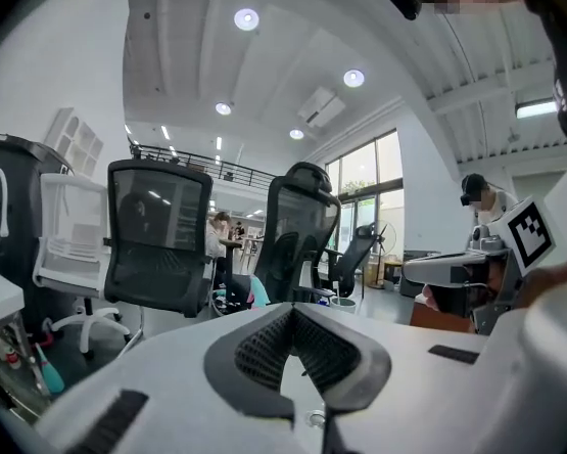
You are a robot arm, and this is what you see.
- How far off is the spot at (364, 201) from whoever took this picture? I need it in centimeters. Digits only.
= 455.5
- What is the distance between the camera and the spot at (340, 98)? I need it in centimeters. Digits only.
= 356.1
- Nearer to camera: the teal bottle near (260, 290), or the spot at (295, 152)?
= teal bottle near (260, 290)
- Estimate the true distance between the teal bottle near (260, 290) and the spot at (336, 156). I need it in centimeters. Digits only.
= 636.4
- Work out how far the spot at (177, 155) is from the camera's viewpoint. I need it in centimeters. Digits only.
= 461.3
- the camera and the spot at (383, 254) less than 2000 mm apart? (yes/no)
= no
